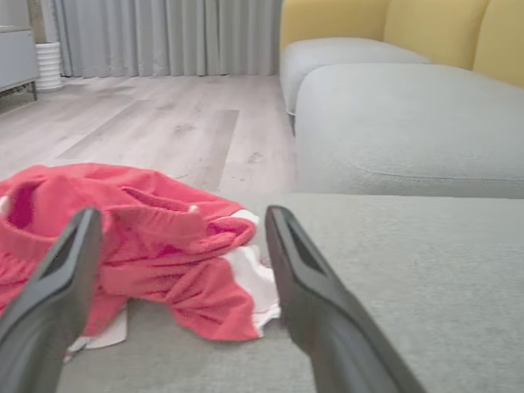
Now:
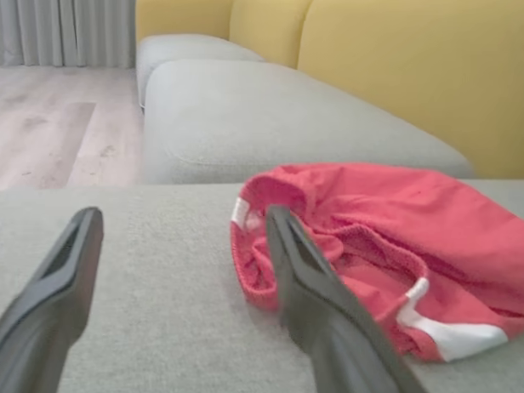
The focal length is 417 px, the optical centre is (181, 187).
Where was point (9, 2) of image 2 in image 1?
[160, 17]
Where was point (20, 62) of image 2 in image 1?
[167, 73]
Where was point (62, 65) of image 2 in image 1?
[205, 74]
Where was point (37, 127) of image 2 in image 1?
[186, 133]
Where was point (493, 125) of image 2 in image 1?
out of view
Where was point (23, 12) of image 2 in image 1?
[171, 25]
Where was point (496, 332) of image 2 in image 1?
out of view
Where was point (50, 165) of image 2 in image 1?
[201, 170]
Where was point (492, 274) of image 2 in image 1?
out of view
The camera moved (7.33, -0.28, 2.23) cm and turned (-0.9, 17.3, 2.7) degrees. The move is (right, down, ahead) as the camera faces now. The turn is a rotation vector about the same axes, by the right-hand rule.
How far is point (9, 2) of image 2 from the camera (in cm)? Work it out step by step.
Match in image 1: (160, 17)
Lens distortion: small
With the camera's turn undone = (160, 17) rotated by (0.9, -17.3, -2.7) degrees = (18, 2)
Parallax in x = 18 - 9 = 9 px, too small to triangulate
Depth by eye ≈ 330.7 cm
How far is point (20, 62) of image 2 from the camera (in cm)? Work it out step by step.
Match in image 1: (167, 73)
Lens distortion: small
With the camera's turn undone = (167, 73) rotated by (0.9, -17.3, -2.7) degrees = (29, 63)
Parallax in x = 29 - 20 = 9 px, too small to triangulate
Depth by eye ≈ 349.6 cm
